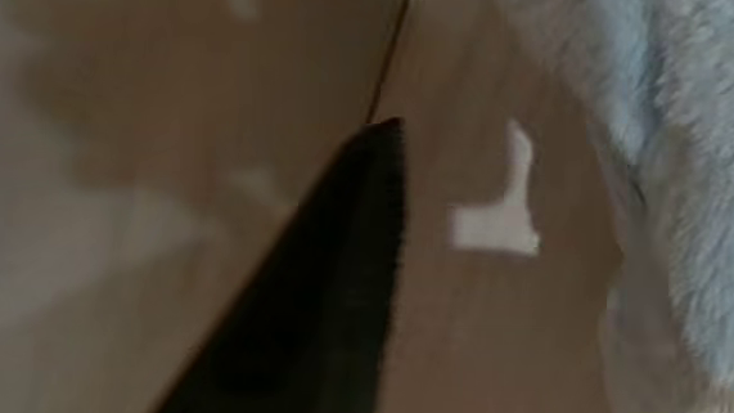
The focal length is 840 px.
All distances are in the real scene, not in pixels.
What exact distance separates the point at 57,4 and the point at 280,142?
2.71 inches

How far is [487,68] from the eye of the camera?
193 mm

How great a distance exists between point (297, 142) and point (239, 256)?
0.026 metres

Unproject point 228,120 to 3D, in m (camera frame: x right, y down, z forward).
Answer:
(-0.022, -0.015, 0.150)

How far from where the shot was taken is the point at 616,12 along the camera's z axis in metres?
0.100

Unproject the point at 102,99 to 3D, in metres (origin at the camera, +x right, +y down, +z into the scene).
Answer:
(-0.033, -0.014, 0.119)

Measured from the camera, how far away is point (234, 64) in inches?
5.74

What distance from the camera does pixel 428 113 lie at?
199 mm

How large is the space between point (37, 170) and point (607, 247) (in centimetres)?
12.1

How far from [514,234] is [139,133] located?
0.307ft

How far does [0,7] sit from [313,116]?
8.7cm

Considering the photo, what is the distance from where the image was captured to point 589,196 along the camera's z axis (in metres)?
0.187

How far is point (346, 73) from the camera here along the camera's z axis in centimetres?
18.8

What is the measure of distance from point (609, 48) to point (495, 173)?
0.312ft

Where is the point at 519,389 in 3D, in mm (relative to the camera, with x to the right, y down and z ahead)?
(36, 43, 195)

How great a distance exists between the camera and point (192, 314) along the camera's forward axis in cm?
16.2

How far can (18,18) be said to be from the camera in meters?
0.102

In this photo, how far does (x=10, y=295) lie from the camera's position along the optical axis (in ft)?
0.381
